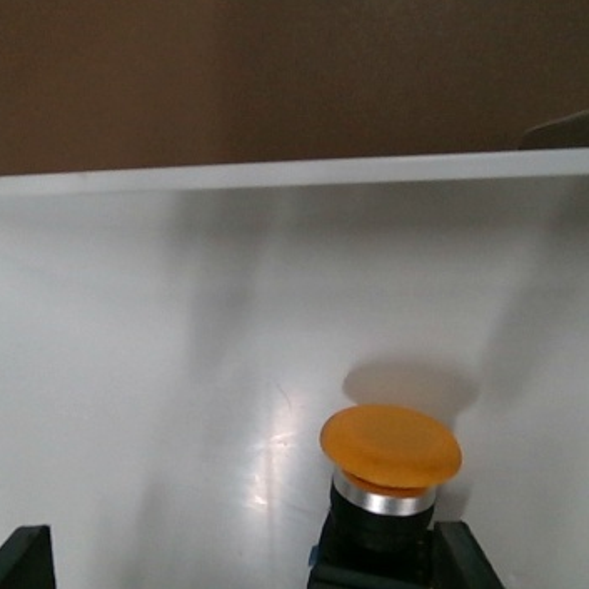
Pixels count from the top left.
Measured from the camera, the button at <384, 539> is 17.9 cm away.
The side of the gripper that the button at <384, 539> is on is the right.
